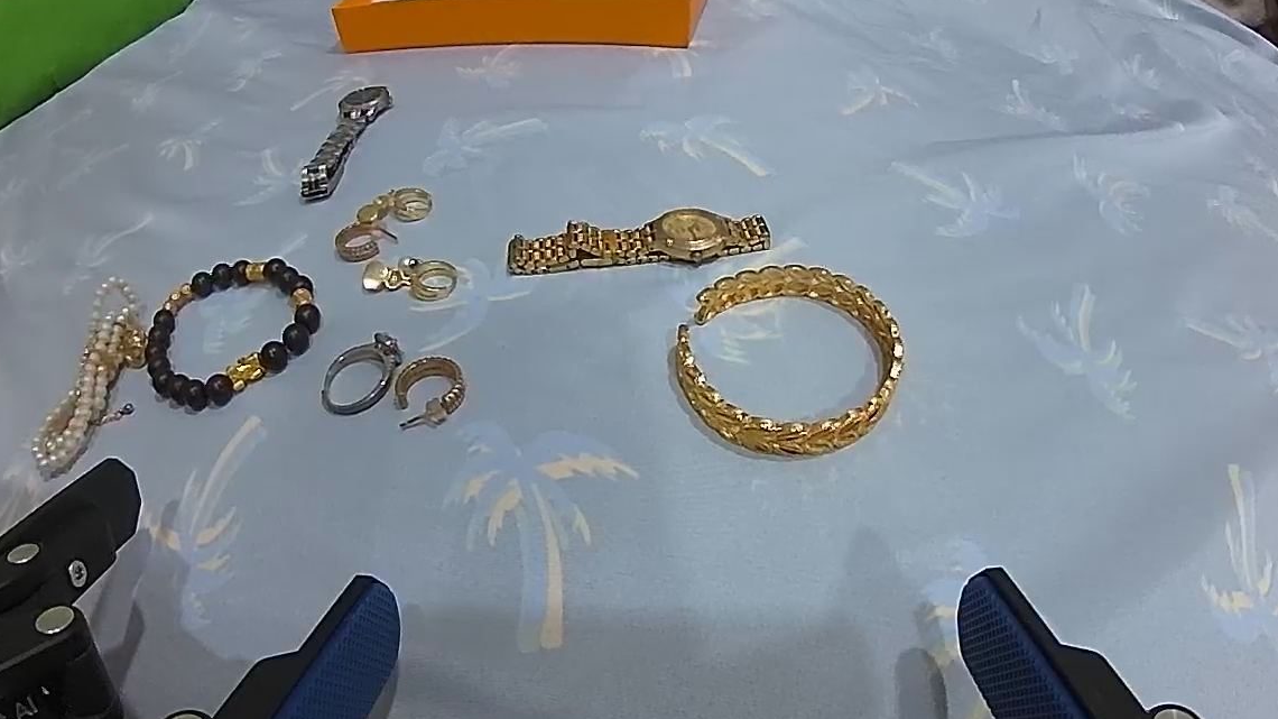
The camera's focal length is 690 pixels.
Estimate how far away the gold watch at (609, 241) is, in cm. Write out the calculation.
Actual size: about 7.8 cm
Opposite edges: (509, 248), (768, 230)
Apparent size = sqrt((768 - 509)^2 + (248 - 230)^2) = 260 px
Distance = focal length * actual size / apparent size = 690 * 7.8 / 260 = 20.7 cm
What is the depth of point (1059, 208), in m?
0.23
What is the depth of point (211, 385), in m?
0.16
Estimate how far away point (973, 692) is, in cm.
11.7
